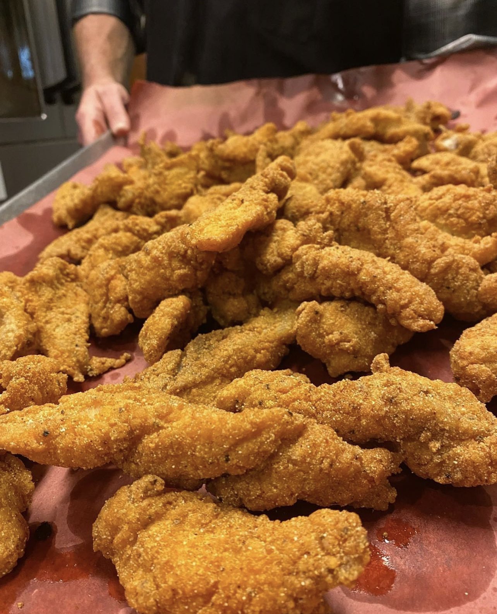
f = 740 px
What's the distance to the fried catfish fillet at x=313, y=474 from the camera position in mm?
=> 324
